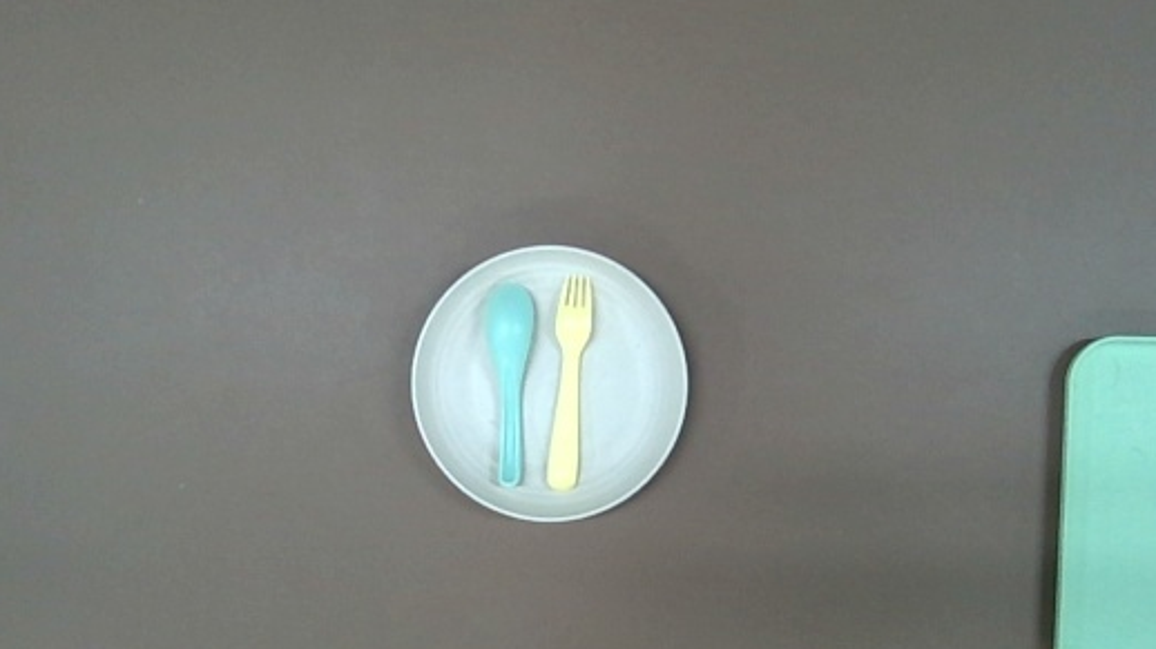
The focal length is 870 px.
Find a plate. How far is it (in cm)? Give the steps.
Location: (458, 386)
Endpoints: (411, 384), (690, 384)
Span in the image = 690 − 411 = 279 px
Actual span ≈ 20.3 cm
Distance = focal length × actual span / span in the image = 870 × 20.3 / 279 = 63.3 cm
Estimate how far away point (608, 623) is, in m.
0.645
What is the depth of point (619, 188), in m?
0.636
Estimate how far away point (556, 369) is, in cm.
63.9
